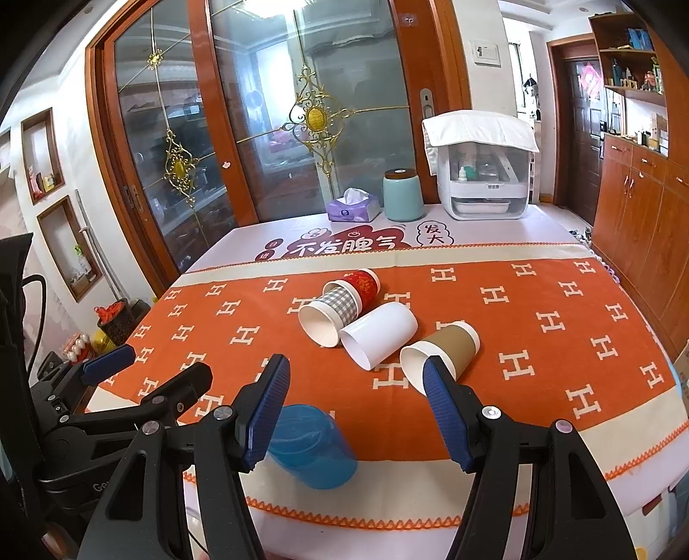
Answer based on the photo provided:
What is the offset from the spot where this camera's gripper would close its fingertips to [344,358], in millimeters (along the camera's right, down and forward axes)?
(-17, 50, 235)

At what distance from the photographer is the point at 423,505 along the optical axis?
0.19m

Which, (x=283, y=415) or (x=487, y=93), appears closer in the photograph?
(x=283, y=415)

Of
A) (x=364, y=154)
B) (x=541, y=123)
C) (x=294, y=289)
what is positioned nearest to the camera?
(x=294, y=289)

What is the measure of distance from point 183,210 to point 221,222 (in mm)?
344

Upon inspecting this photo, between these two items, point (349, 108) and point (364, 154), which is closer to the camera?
point (349, 108)

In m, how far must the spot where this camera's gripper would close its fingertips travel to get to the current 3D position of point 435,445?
0.19

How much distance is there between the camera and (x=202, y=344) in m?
0.43

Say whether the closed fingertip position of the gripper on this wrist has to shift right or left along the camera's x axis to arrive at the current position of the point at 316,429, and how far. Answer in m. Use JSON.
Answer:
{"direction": "left", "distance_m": 0.032}

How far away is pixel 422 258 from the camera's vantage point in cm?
53.4

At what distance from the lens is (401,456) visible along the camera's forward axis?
0.24 m

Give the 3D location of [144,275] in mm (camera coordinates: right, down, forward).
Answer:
(-1204, -119, 1149)

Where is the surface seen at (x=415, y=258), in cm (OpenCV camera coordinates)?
(12.4, -8.0, 53.8)

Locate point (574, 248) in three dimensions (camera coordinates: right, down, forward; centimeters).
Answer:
(53.1, -11.6, 47.2)

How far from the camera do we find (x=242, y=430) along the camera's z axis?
0.07m

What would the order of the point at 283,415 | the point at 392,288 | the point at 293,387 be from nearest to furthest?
the point at 283,415
the point at 293,387
the point at 392,288

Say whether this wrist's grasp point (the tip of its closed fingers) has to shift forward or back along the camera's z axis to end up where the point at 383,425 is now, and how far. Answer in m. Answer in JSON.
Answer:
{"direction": "forward", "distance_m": 0.146}

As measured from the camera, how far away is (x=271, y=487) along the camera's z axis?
0.741 feet

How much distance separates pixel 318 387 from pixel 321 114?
2.534 feet

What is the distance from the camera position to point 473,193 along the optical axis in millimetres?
591

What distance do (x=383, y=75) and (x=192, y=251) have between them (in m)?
1.55

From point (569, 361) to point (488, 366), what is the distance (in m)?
0.13

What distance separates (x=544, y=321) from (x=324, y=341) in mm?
349

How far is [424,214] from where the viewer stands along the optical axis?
2.381 ft

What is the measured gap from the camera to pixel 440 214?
712 millimetres

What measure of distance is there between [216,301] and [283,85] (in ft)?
2.28

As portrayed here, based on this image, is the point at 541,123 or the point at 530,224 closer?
the point at 530,224
